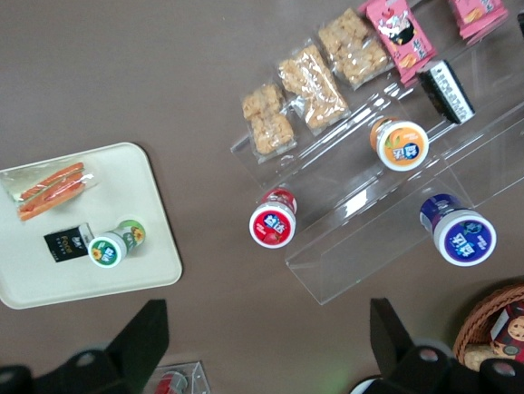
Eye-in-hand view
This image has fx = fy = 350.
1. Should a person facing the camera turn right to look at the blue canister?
no
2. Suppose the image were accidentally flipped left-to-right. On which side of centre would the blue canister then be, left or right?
left
